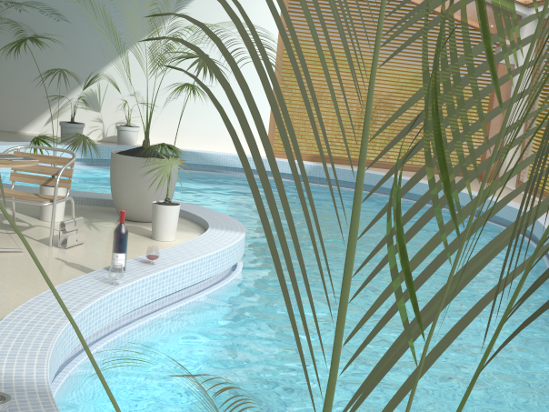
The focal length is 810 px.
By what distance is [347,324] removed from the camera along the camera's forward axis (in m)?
6.18

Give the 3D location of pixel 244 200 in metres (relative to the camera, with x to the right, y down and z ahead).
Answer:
(-0.41, -0.08, 11.45)

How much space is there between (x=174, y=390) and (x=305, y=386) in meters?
0.79

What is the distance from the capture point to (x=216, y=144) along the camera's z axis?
1473 cm

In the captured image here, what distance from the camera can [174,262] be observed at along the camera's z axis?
6170mm

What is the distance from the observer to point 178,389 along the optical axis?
15.3ft

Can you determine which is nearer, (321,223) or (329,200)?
(321,223)

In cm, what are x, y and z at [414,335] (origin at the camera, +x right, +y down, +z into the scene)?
(16, 14, 89)

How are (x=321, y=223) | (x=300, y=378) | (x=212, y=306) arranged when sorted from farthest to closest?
(x=321, y=223) > (x=212, y=306) > (x=300, y=378)

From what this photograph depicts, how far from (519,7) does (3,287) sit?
11.1 meters

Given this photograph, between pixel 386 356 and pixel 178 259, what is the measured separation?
215 inches

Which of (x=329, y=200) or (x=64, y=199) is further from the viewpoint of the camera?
(x=329, y=200)

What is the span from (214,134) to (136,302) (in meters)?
9.29

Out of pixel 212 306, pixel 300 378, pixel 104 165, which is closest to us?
pixel 300 378

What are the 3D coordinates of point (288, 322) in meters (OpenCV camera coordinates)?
(0.11, 0.87, 6.08)

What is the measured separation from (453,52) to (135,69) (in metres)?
14.4

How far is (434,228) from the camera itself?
10758 millimetres

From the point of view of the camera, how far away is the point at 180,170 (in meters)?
13.9

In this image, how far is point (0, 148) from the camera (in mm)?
11993

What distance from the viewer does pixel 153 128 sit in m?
14.6

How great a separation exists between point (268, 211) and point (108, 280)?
17.7 ft

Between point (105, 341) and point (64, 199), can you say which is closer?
point (105, 341)

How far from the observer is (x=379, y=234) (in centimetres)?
996
